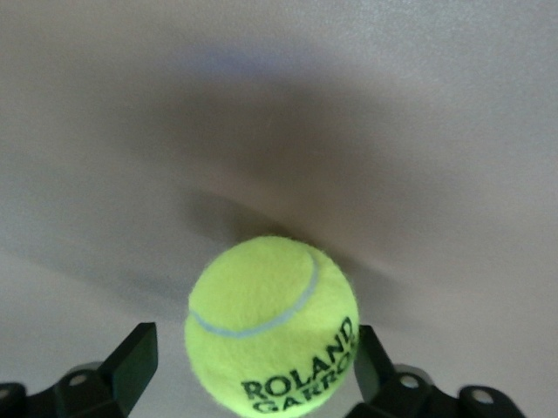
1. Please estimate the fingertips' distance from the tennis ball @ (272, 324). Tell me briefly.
Measured from the fingertips, the tennis ball @ (272, 324) is 57 mm away.
